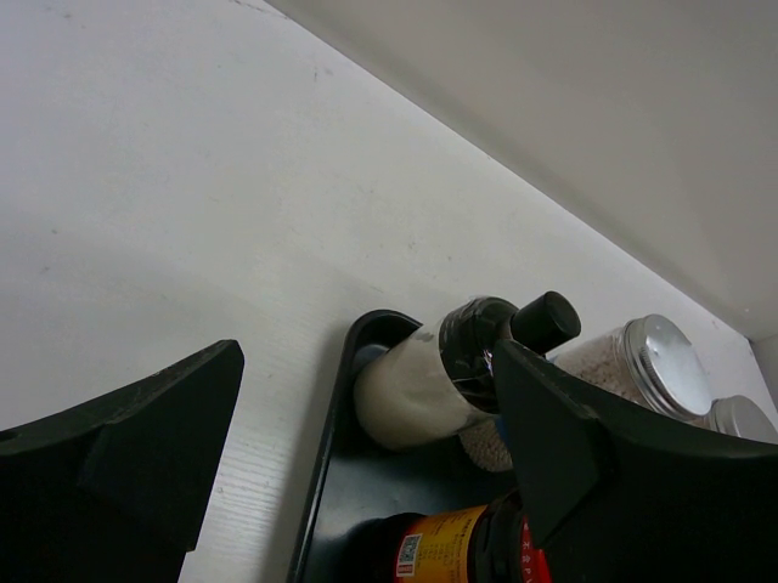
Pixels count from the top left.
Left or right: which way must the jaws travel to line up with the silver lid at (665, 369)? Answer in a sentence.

The side of the gripper that the silver lid at (665, 369) is on is the right.

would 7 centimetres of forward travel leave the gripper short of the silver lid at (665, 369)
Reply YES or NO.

NO.

